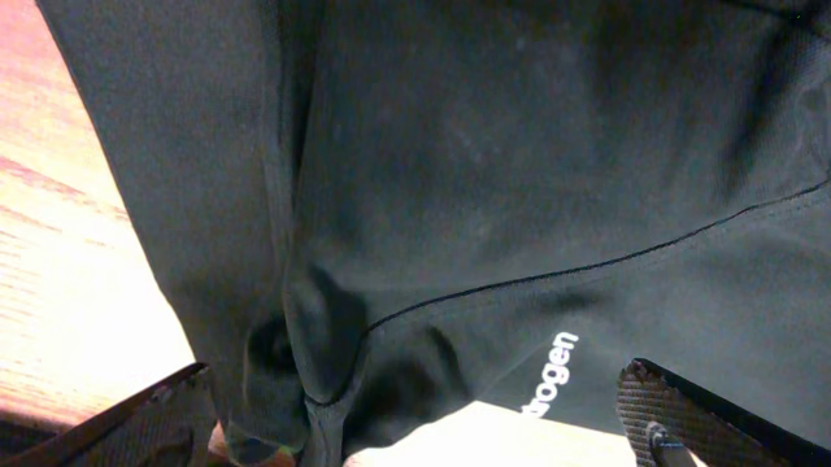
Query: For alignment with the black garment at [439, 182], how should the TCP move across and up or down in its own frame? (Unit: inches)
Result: right by 0.3, then up by 0.9
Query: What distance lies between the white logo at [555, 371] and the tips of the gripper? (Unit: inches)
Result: 4.0
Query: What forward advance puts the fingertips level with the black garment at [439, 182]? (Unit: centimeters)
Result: 7.0
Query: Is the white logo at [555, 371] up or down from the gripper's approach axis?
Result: down
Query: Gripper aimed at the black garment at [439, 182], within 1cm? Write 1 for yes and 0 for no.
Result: 0
